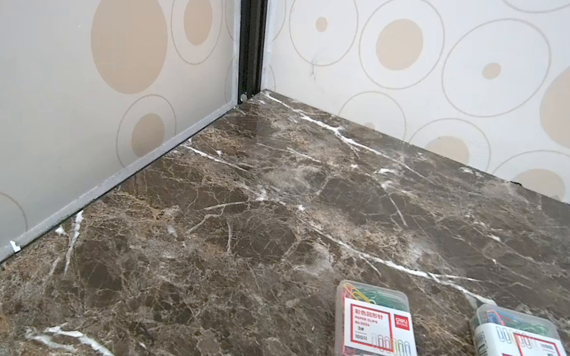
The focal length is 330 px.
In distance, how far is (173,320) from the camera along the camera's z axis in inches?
8.98

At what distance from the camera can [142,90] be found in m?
0.40

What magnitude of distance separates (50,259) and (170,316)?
118 mm

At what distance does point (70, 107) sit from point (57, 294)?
0.600ft

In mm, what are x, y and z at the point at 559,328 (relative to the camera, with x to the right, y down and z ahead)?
(222, 117, 280)

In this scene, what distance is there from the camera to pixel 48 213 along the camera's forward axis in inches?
13.06

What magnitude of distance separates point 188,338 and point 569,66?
46.8 cm

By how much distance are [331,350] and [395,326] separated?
4.8 centimetres

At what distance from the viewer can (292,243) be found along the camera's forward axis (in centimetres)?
30.4

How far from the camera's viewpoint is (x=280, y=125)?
1.524ft

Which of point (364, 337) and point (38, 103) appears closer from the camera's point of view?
point (364, 337)

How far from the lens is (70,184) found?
346 mm

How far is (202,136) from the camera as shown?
1.366 feet

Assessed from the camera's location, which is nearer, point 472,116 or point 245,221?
point 245,221

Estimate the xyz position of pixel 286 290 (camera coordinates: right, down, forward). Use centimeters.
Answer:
(0.1, 8.8, 26.5)

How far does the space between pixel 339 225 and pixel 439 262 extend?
9.5 centimetres

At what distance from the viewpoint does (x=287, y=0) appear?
0.51m

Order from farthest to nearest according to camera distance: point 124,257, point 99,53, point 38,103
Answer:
point 99,53
point 38,103
point 124,257

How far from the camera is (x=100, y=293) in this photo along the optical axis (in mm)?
235

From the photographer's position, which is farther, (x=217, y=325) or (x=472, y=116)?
(x=472, y=116)

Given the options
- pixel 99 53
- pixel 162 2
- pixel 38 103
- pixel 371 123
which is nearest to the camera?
pixel 38 103

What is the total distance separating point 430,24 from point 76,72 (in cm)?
41.0

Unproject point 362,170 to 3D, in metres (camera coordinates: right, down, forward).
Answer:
(0.091, -0.007, 0.408)
